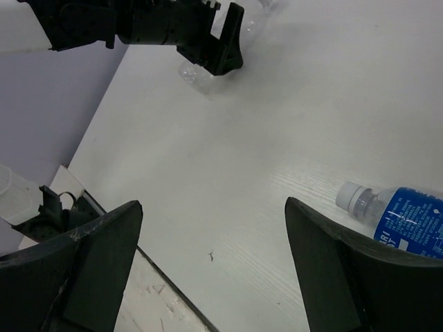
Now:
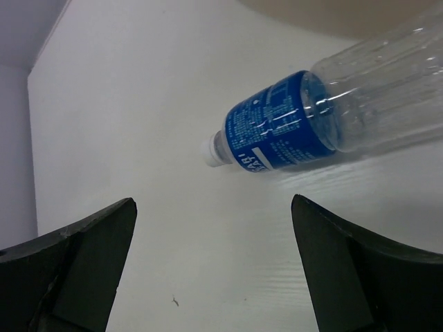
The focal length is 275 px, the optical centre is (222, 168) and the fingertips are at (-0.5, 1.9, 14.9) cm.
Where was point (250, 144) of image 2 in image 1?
[403, 235]
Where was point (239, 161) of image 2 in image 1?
[378, 234]
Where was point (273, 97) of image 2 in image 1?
out of view
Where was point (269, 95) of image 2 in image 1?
out of view
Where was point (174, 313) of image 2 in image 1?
[205, 267]
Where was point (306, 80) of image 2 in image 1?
out of view
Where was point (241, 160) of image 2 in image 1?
[381, 234]
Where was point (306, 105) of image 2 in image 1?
out of view
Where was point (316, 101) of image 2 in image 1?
out of view
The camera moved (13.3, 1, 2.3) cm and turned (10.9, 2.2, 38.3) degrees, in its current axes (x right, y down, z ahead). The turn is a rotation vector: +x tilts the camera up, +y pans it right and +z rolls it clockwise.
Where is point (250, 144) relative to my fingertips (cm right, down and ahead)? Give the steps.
Same point in image 1: (403, 235)
Lens distortion: small
Without the rotation = (403, 235) rotated by (-10.9, -2.2, -38.3) degrees = (412, 160)
Shift in x = 412 - 250 = 162 px
Pixels from centre = 412 - 222 = 190 px
Depth = (focal length * move right - pixels from centre * move ahead) / shift = (275 * 13.3 - 190 * 2.3) / 162 = (3657.5 - 437) / 162 = 3220.5 / 162 = 19.9 cm
Right of the camera = (x - centre x) * depth / focal length = (250 - 222) * 19.9 / 275 = 2.0 cm
Down from the camera = (y - centre y) * depth / focal length = (144 - 168) * 19.9 / 275 = -1.7 cm
From the fingertips = (right, down, depth) - fingertips = (2.0, -1.7, 19.9) - (-0.5, 1.9, 14.9) = (2.5, -3.6, 5.0) cm
Between the fingers? no
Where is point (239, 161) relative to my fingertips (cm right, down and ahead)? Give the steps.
Same point in image 1: (378, 234)
Lens distortion: small
Without the rotation = (378, 234) rotated by (-10.9, -2.2, -38.3) degrees = (393, 175)
Shift in x = 393 - 239 = 154 px
Pixels from centre = 393 - 222 = 171 px
Depth = (focal length * move right - pixels from centre * move ahead) / shift = (275 * 13.3 - 171 * 2.3) / 154 = (3657.5 - 393.3) / 154 = 3264.2 / 154 = 21.2 cm
Right of the camera = (x - centre x) * depth / focal length = (239 - 222) * 21.2 / 275 = 1.3 cm
Down from the camera = (y - centre y) * depth / focal length = (161 - 168) * 21.2 / 275 = -0.5 cm
From the fingertips = (right, down, depth) - fingertips = (1.3, -0.5, 21.2) - (-0.5, 1.9, 14.9) = (1.8, -2.4, 6.3) cm
Between the fingers? no
